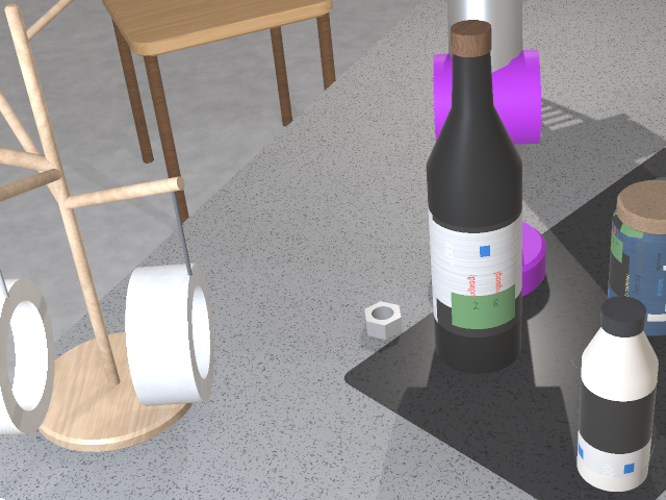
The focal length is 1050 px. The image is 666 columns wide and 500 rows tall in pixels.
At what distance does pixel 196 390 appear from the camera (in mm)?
818

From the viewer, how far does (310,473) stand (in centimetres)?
83.5

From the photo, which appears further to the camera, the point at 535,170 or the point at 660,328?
the point at 535,170

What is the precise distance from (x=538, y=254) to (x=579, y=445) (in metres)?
0.24

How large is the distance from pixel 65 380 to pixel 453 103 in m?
0.42

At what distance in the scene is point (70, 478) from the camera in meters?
0.85

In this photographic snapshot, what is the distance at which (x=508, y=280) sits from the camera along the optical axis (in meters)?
0.87

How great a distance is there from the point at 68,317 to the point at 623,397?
160.0 centimetres

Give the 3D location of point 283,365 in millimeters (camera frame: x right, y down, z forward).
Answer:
(-45, 104, 949)

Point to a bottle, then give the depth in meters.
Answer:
(617, 399), 0.740 meters

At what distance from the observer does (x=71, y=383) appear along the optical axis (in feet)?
3.06

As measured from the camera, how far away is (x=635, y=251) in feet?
2.91

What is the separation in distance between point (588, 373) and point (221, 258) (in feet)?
1.54

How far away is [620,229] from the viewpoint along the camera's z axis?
2.932 ft

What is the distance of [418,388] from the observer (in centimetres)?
90.6

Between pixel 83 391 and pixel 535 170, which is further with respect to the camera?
pixel 535 170

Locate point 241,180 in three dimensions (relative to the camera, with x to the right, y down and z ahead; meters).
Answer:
(-0.107, -0.081, 1.238)
